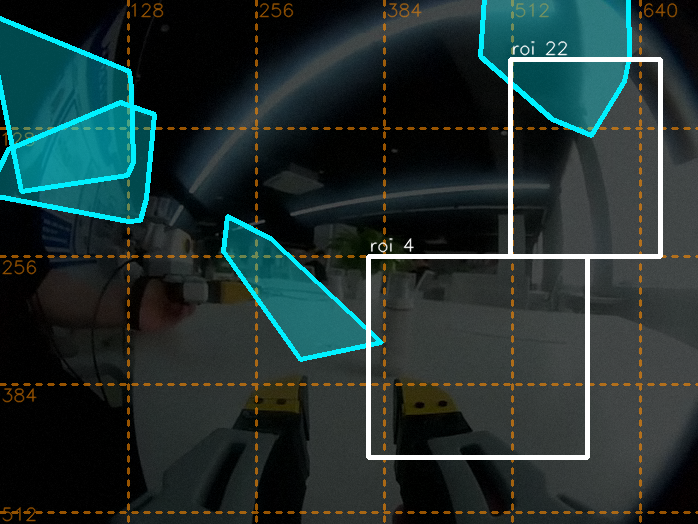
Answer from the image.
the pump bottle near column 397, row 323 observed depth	0.25 meters
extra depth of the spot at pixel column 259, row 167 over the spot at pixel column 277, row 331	3.12 meters
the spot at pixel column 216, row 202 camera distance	4.68 meters
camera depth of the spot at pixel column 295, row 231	5.60 meters
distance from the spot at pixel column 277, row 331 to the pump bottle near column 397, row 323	0.25 meters
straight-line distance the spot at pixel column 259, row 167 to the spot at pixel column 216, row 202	2.06 meters
